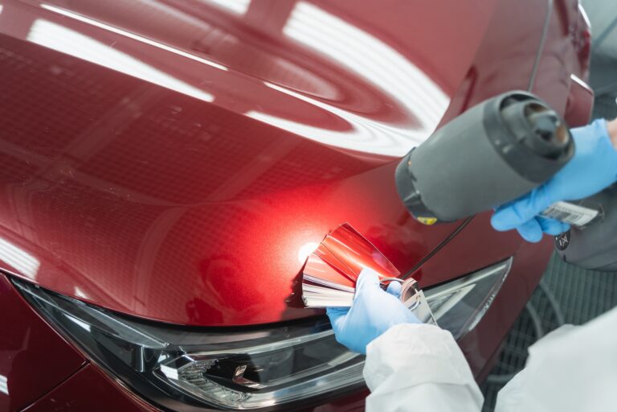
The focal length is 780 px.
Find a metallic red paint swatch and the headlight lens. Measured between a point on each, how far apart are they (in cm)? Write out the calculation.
Metallic red paint swatch: at (349, 255), depth ≈ 111.8 cm
Headlight lens: at (243, 352), depth ≈ 107.5 cm
Difference across the image ≈ 19.7 cm
Depth difference = 111.8 - 107.5 = 4.3 cm
Distance = √(difference across the image² + depth difference²) = √(19.7² + 4.3²) = 20.2 cm
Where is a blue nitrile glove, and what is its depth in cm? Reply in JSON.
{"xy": [369, 313], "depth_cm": 105.2}
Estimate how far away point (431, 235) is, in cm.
118.0
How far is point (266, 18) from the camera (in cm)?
123.4
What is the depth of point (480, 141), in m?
0.905
